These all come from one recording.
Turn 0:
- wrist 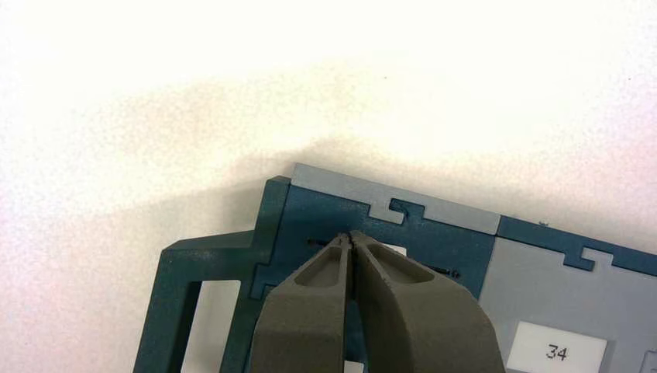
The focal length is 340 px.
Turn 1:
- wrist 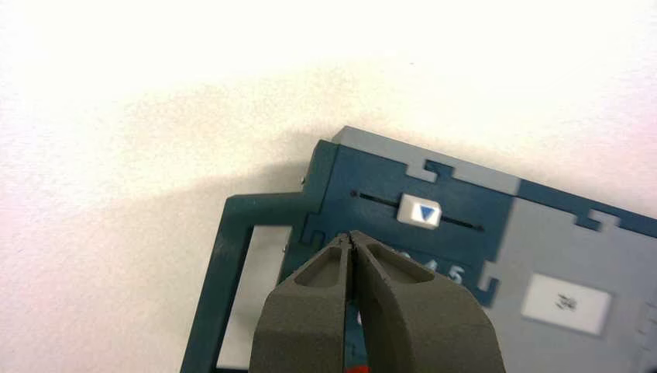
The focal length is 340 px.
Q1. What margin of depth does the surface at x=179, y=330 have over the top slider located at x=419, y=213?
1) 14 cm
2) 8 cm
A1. 2

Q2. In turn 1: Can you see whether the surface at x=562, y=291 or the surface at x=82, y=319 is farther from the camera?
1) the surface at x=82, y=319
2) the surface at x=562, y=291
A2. 1

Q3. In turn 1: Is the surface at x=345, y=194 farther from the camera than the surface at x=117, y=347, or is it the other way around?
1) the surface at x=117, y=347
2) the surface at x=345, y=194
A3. 1

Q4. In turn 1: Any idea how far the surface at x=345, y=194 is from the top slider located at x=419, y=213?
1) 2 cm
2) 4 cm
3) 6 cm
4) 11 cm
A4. 2

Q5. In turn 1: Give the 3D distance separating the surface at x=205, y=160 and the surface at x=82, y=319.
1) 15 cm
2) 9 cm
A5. 1

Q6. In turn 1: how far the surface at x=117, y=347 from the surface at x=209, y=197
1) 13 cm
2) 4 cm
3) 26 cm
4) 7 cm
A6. 1

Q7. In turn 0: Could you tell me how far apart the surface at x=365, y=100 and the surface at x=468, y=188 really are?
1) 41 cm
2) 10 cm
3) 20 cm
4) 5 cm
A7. 2

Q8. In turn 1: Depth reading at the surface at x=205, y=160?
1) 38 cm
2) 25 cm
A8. 2

